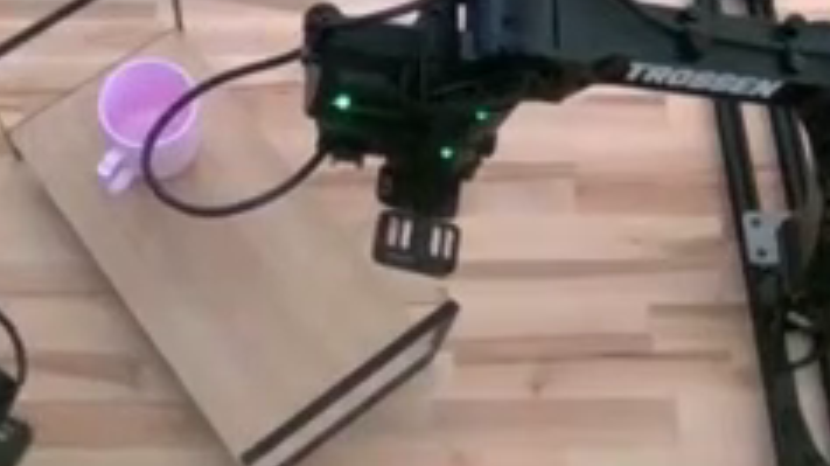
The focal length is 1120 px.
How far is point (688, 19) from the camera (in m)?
0.630
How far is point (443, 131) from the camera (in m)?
0.705
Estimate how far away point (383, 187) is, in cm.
77.8
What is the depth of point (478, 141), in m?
0.715
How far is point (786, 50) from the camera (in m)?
0.631
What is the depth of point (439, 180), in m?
0.769
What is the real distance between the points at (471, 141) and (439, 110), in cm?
3.6
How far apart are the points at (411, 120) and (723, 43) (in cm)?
19.2
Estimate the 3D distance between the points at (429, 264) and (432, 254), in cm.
0.8
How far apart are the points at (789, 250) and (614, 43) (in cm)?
40.1
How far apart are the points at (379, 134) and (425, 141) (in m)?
0.030
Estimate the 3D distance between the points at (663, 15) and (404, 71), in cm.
14.9
